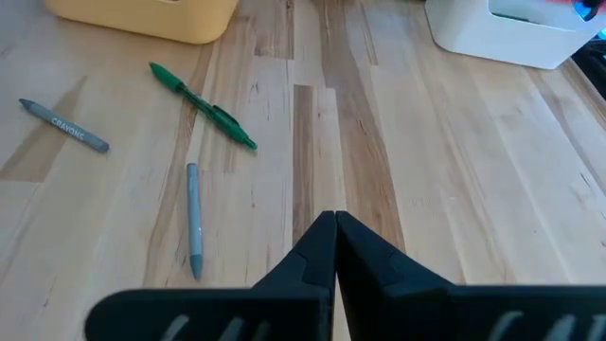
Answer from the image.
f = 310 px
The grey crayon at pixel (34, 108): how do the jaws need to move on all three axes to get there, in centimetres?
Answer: Left 23.3 cm, up 1.7 cm and forward 15.1 cm
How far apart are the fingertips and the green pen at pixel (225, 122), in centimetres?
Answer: 18.7 cm
